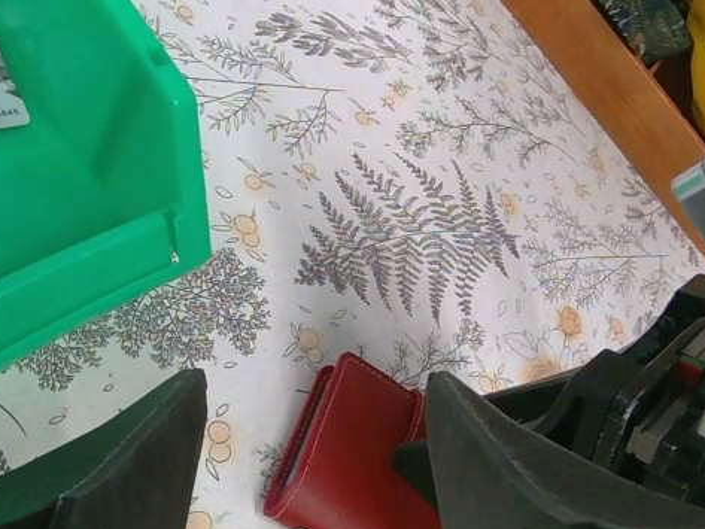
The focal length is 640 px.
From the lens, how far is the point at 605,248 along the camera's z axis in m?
0.44

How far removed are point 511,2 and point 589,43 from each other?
0.212 ft

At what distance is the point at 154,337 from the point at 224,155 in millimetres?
98

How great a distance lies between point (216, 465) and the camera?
243mm

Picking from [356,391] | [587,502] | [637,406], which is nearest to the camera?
[587,502]

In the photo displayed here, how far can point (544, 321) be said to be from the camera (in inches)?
14.95

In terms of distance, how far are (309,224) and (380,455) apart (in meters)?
0.12

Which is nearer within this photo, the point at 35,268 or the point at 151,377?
the point at 35,268

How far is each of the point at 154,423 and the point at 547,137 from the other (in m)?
0.41

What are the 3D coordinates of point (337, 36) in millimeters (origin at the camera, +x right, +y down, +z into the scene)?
(-9, -131, 379)

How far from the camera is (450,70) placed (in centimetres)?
42.6

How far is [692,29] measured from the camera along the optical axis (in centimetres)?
46.5

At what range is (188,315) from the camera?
0.26 m

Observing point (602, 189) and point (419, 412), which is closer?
point (419, 412)

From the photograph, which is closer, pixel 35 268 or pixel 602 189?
pixel 35 268

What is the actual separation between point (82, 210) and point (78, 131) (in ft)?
0.10

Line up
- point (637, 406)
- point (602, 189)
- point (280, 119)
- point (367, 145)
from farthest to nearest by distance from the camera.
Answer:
1. point (602, 189)
2. point (367, 145)
3. point (280, 119)
4. point (637, 406)

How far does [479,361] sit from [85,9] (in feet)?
0.79

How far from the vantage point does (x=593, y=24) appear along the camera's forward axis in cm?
46.5

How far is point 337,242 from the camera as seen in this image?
0.32 metres

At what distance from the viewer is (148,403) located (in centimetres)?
11.7

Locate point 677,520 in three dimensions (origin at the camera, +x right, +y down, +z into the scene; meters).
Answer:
(0.033, 0.026, 0.065)

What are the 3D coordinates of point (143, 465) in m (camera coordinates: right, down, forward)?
(-0.032, 0.031, 0.095)
